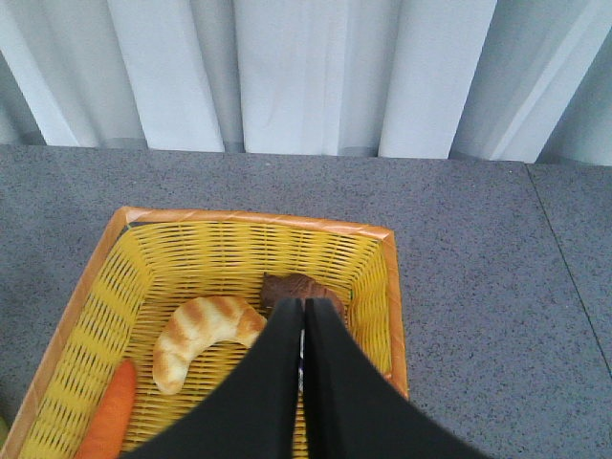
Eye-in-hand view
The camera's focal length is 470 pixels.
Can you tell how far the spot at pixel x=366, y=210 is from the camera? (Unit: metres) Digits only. 0.581
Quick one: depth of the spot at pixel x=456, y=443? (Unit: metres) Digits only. 0.060
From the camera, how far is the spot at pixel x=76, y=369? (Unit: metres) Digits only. 0.394
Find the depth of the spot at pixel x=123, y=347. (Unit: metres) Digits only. 0.446
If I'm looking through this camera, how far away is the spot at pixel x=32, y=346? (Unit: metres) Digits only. 0.457
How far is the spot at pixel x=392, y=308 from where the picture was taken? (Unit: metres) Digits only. 0.428
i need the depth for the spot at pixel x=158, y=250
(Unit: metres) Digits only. 0.488
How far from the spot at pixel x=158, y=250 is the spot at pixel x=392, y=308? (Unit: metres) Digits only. 0.243
